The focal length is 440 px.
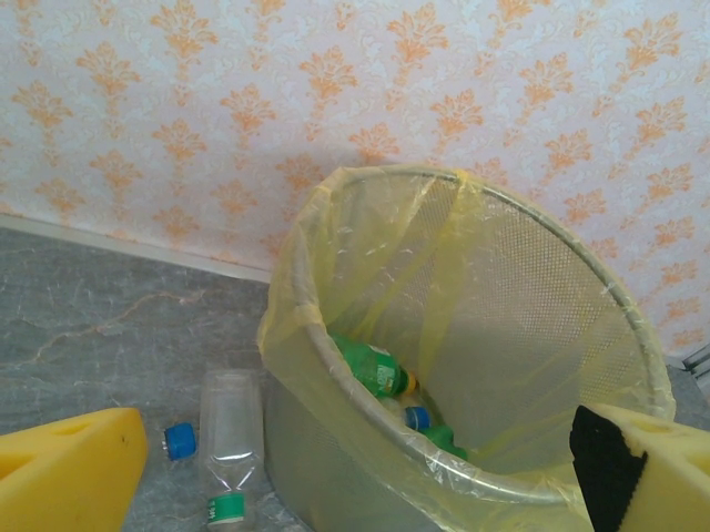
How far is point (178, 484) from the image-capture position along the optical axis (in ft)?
1.345

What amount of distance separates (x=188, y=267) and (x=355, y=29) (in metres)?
0.360

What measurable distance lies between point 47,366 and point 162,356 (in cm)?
11.0

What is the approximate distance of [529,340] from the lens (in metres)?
0.408

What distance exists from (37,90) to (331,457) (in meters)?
0.472

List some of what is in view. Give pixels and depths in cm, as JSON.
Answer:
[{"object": "green plastic bottle", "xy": [373, 369], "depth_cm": 48.5}]

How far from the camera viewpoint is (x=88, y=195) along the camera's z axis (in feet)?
1.804

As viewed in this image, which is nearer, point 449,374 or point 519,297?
point 519,297

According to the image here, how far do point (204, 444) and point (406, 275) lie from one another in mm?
249

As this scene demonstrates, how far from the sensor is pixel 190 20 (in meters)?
0.404

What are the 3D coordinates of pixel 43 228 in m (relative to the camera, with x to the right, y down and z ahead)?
(-0.397, -0.050, 0.561)

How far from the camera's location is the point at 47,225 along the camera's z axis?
566 mm

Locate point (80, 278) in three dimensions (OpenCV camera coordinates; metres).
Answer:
(-0.325, 0.014, 0.522)

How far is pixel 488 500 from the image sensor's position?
0.682 ft

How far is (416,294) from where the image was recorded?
45.3 centimetres

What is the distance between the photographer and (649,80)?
43.8 cm

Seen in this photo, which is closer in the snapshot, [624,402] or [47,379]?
[624,402]

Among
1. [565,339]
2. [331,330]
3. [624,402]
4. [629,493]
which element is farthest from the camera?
[331,330]
